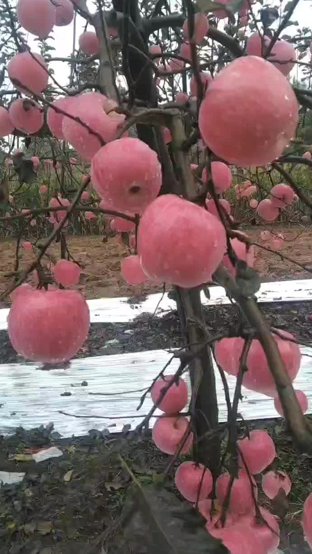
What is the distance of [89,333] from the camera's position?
216cm

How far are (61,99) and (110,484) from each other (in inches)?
38.0

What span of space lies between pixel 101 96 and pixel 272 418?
3.98 ft

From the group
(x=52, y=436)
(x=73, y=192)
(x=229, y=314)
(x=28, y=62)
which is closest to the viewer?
(x=28, y=62)

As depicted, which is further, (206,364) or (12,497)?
(12,497)

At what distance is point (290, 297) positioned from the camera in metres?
2.46

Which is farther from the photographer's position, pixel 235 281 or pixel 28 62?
pixel 28 62

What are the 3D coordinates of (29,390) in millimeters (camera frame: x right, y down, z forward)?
(-437, 393, 1609)

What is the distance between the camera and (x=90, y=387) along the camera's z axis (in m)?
1.62

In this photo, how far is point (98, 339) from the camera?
6.95ft

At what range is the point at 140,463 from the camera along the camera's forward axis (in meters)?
1.23

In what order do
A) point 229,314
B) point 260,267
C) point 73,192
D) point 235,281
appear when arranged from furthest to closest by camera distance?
point 260,267 > point 229,314 > point 73,192 > point 235,281

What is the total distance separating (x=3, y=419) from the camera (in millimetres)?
1471

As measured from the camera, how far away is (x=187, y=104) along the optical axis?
49 cm

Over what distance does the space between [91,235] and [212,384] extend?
14.4 feet

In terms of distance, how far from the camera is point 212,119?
31 cm

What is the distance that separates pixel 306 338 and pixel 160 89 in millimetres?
1146

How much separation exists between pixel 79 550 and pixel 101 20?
1.00 metres

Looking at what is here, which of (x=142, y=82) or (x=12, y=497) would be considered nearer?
(x=142, y=82)

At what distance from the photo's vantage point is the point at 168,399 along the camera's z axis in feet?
2.47

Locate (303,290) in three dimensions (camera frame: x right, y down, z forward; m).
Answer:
(0.81, 0.07, 2.57)

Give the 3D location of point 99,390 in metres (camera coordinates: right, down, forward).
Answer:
(-0.19, 0.39, 1.59)

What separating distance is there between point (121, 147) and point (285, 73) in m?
0.48
